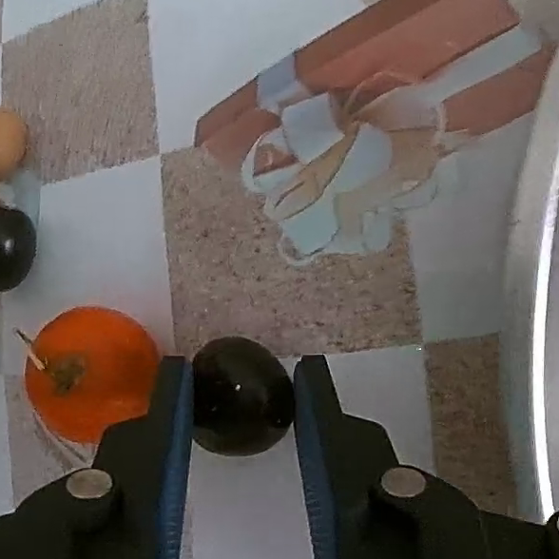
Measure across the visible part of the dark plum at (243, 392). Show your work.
Real size: about 2.8 cm
Edge pixels: (243, 337), (244, 456)
Apparent size = sqrt((244 - 243)^2 + (456 - 337)^2) = 119 px
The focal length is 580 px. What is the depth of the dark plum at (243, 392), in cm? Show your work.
Depth = focal length * real size / apparent size = 580 * 2.8 / 119 = 13.6 cm
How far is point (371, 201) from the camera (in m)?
0.144
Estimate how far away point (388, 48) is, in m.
0.149
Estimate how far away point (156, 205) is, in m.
0.169
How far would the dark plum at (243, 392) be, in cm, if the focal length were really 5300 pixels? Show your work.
Depth = focal length * real size / apparent size = 5300 * 2.8 / 119 = 124.7 cm
